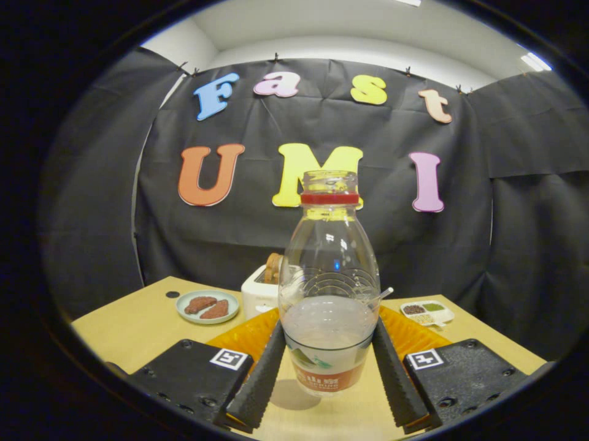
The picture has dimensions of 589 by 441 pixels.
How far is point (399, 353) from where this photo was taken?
6.4 cm

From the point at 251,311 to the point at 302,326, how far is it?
328 mm

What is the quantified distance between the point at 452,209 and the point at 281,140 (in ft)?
2.659

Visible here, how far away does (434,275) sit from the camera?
681 mm

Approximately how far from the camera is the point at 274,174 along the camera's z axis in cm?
74.8

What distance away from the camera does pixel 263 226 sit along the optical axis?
73.5 centimetres

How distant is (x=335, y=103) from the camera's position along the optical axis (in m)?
0.759

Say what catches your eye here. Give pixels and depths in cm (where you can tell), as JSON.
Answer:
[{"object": "black cloth wall", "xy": [520, 214]}, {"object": "little white tray", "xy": [427, 312], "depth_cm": 43.9}, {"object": "white toaster", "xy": [257, 293], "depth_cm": 36.7}, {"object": "see-through bottle", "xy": [329, 288]}, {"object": "desk", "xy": [134, 324]}, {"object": "small pale green plate", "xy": [207, 307], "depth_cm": 49.6}]

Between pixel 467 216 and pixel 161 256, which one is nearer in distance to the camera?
pixel 467 216

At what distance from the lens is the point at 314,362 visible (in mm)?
89

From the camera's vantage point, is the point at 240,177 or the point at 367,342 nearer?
the point at 367,342

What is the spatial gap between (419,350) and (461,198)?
3.099 feet

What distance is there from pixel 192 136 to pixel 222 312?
87.4 centimetres

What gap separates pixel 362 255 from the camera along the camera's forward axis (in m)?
0.093

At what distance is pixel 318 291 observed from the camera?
0.090m

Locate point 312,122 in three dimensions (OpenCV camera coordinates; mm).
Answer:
(59, -478, 760)

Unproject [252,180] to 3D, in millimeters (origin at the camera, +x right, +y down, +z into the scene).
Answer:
(-166, -177, 754)

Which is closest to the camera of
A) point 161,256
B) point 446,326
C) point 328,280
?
point 328,280
